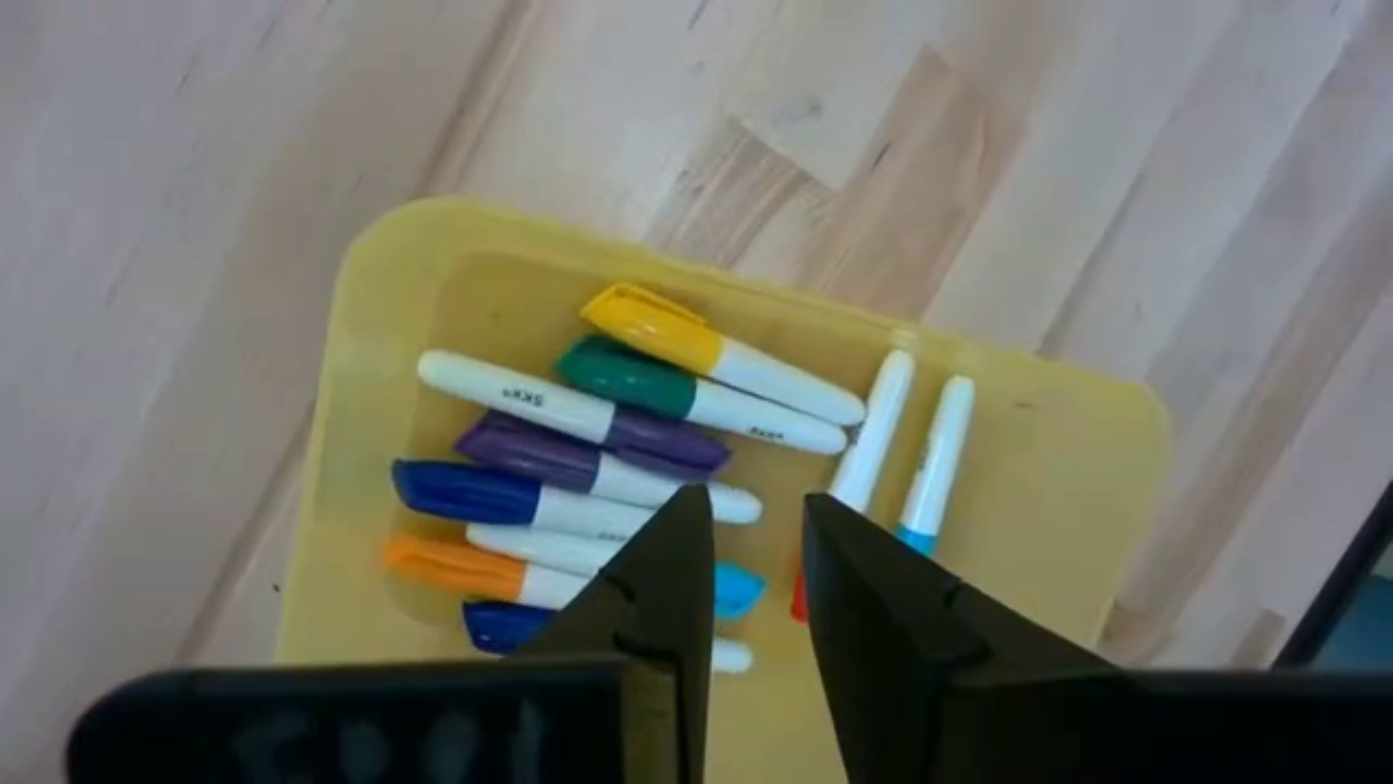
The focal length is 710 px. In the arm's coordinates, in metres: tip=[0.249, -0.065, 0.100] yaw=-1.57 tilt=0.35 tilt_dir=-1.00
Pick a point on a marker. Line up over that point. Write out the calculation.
Marker: at (645, 319)
Going straight down, the gripper lands at: (649, 422)
Gap right in the image ≈ -0.002 m
Gap up in the image ≈ 0.028 m
Image right, in the arm's axes = (cos(yaw), sin(yaw)) = (cos(-1.57), sin(-1.57)) = (0.001, -1.000)
Image up, in the arm's axes = (-sin(yaw), cos(yaw)) = (1.000, 0.001)
Move = gap right · image right + gap up · image up = -0.002 · (0.001, -1.000) + 0.028 · (1.000, 0.001) = (0.028, 0.002) m
New position = tip + move = (0.249, -0.065) + (0.028, 0.002) = (0.277, -0.063) m
Distance to move = √(0.028² + 0.002²) = 0.028 m
Lined up before moving (within 0.02 m)? 0.028 ≥ 0.02, so no
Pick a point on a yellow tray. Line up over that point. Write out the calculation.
Yellow tray: at (466, 279)
Going straight down, the gripper lands at: (649, 422)
Gap right in the image ≈ -0.045 m
Gap up in the image ≈ 0.038 m
Image right, in the arm's axes = (cos(yaw), sin(yaw)) = (cos(-1.57), sin(-1.57)) = (0.001, -1.000)
Image up, in the arm's axes = (-sin(yaw), cos(yaw)) = (1.000, 0.001)
Move = gap right · image right + gap up · image up = -0.045 · (0.001, -1.000) + 0.038 · (1.000, 0.001) = (0.038, 0.045) m
New position = tip + move = (0.249, -0.065) + (0.038, 0.045) = (0.287, -0.020) m
Distance to move = √(0.038² + 0.045²) = 0.059 m
Lined up before moving (within 0.02 m)? 0.059 ≥ 0.02, so no
